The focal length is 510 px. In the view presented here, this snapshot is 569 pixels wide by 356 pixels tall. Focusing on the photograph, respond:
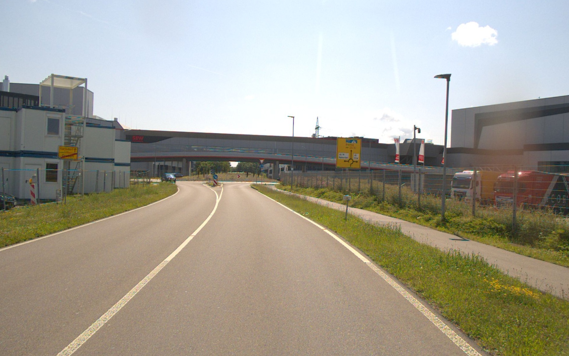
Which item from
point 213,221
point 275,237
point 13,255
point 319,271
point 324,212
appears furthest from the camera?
point 324,212

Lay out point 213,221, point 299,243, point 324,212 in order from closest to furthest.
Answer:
point 299,243 < point 213,221 < point 324,212

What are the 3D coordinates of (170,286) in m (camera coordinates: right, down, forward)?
(-1.59, 1.44, 7.07)

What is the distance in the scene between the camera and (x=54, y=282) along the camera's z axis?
7412mm

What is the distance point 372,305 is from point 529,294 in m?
2.05

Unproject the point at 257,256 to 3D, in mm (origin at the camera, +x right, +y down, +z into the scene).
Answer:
(-518, 1437, 9758)

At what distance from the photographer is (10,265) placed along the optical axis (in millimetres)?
8742

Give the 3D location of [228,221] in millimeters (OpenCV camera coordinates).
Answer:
(-1910, 1414, 17246)

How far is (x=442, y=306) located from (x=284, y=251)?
4.93 metres

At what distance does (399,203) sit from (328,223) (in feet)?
31.5

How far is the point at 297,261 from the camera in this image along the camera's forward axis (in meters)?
9.19

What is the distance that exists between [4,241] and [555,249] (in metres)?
12.4

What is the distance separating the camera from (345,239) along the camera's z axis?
12.6 metres

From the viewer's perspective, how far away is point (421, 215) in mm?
19739

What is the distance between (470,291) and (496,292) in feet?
1.62

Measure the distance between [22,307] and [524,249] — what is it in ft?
35.7

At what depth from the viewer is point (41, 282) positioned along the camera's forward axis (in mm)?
7451

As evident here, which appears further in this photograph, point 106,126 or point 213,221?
point 106,126

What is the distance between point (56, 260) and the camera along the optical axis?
9349mm

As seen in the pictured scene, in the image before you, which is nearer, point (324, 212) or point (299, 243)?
point (299, 243)

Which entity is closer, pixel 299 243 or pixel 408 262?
pixel 408 262

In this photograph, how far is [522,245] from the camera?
503 inches

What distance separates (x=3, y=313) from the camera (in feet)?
18.6
